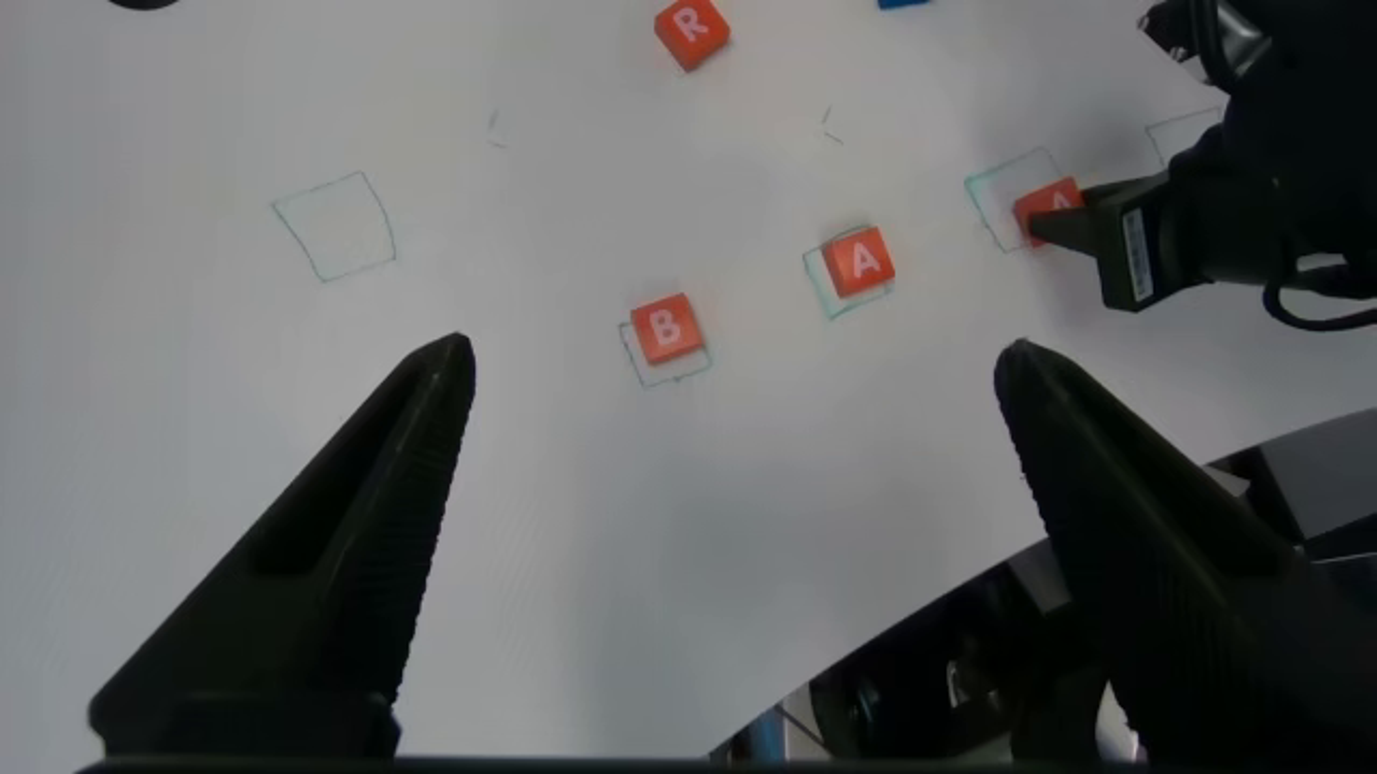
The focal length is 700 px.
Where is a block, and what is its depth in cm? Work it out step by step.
Pixel: (661, 321)
Endpoints: (656, 301), (677, 358)
Apparent size = sqrt((677 - 656)^2 + (358 - 301)^2) = 61 px
Real size ≈ 3.1 cm
Depth = focal length * real size / apparent size = 700 * 3.1 / 61 = 35.6 cm
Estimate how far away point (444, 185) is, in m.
0.368
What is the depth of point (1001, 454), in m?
0.395
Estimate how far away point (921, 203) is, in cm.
39.6
